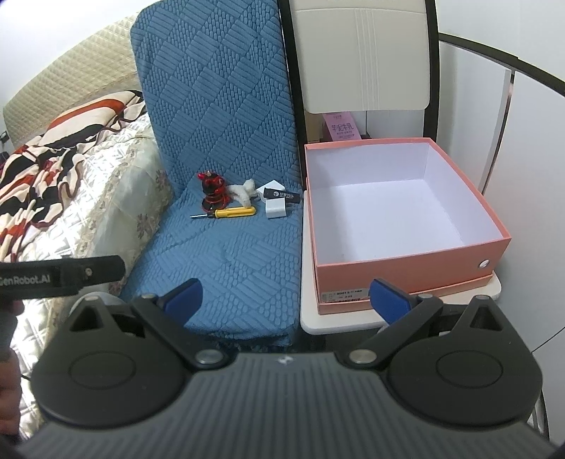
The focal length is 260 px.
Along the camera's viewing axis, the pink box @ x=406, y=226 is 49.7 cm out.
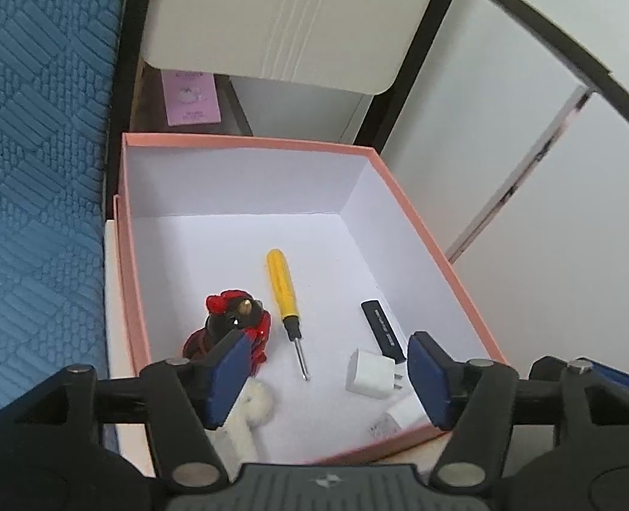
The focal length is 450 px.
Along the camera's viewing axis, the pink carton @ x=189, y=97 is 113.1 cm out.
